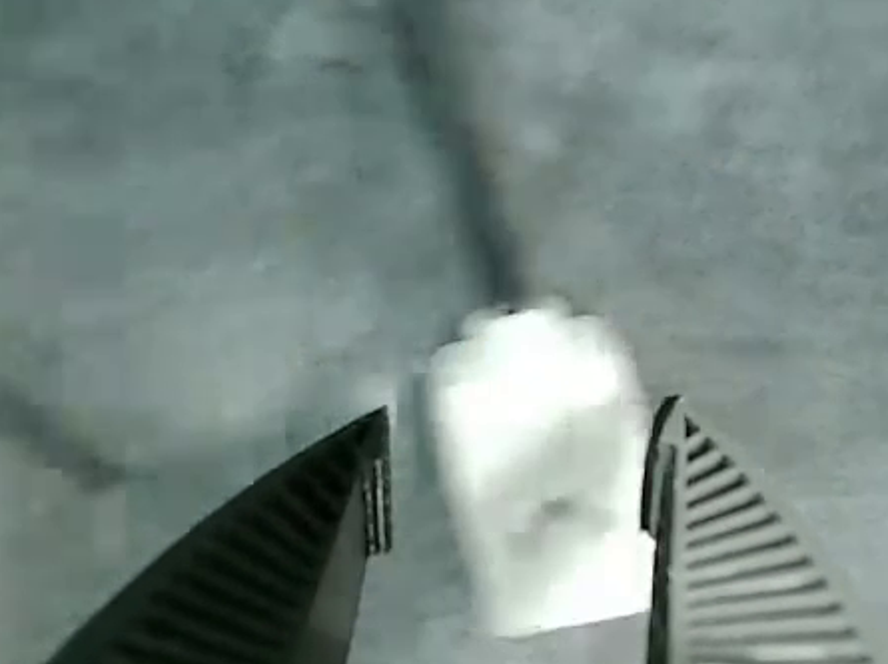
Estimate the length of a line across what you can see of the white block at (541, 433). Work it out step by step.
Physical span ≈ 5.3 cm
Opposite edges: (517, 309), (579, 626)
Span in pixels = sqrt((579 - 517)^2 + (626 - 309)^2) = 323 px
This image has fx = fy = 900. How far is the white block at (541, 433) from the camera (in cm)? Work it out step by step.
Distance = focal length * physical span / span in pixels = 900 * 5.3 / 323 = 14.8 cm
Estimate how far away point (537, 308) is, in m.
0.14
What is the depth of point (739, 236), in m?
0.14
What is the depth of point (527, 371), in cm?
13.4
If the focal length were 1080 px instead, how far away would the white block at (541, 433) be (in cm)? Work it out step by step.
Distance = focal length * physical span / span in pixels = 1080 * 5.3 / 323 = 17.7 cm
